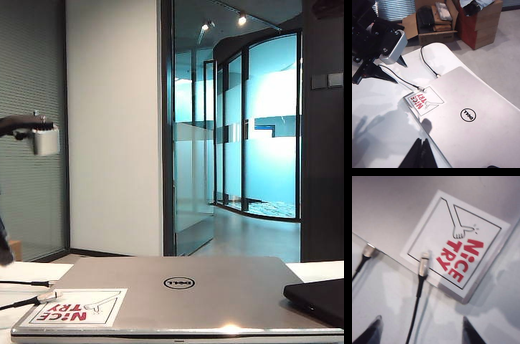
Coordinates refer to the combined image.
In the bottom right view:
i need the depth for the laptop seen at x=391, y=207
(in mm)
Roughly 201 mm.
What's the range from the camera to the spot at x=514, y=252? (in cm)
Roughly 17.6 cm.
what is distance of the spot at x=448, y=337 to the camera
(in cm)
Roughly 18.2 cm.
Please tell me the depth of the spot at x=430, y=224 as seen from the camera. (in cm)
Roughly 18.6 cm.
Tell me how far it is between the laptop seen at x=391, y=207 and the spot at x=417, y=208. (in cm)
Roughly 3.6 cm.
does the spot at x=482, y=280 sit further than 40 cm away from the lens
No.
